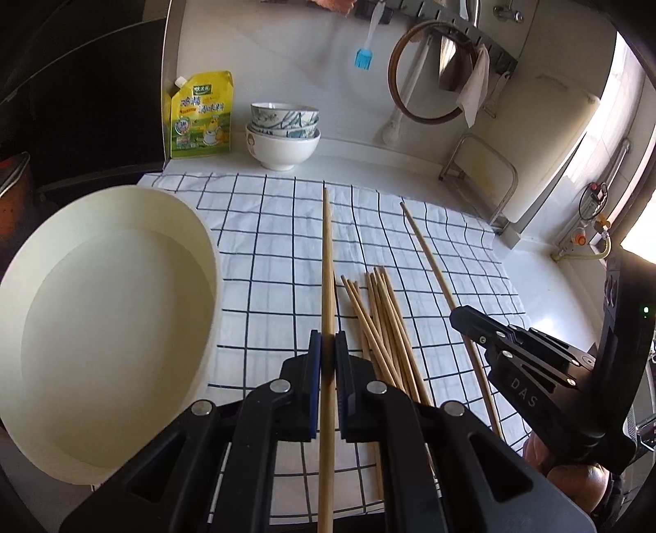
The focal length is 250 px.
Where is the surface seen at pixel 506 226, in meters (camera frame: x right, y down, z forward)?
(0.434, -0.119, 0.490)

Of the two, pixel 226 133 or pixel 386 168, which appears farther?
pixel 386 168

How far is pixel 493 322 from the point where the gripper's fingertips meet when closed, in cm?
12.4

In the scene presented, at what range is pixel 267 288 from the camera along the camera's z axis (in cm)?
26.4

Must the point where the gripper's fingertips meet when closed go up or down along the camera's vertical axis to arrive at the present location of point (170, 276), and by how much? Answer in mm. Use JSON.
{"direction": "up", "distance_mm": 33}

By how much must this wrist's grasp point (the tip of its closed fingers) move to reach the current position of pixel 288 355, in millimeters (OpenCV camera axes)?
(-36, 40, 93)

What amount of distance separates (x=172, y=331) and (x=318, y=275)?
17.2 cm

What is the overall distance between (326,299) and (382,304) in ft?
0.520

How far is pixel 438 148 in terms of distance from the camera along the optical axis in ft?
1.778

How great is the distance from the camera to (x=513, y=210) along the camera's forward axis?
41.1 centimetres

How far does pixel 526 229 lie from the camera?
0.458m

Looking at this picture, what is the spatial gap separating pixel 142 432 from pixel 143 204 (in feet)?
0.745

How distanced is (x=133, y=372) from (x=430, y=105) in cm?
67.2

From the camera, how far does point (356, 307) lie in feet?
0.866

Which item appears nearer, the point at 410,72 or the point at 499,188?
the point at 410,72

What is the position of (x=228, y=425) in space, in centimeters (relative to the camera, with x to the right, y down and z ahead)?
(-3.1, 4.7, 6.4)

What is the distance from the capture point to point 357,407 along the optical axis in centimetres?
7.2

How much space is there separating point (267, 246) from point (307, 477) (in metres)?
0.254

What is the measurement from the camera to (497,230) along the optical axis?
1.628 feet

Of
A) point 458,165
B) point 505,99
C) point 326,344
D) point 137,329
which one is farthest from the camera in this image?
point 458,165

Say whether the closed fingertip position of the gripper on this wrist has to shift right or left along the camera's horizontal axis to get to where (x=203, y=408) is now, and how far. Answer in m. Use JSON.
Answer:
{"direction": "left", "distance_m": 0.039}

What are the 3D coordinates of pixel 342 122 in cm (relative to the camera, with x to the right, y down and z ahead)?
(3.2, -32.7, 46.7)

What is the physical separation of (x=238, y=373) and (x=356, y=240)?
23.3 cm

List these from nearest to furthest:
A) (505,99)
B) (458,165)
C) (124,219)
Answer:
(124,219), (505,99), (458,165)

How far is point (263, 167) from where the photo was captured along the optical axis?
16.65 inches

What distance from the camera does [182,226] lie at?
22.0 cm
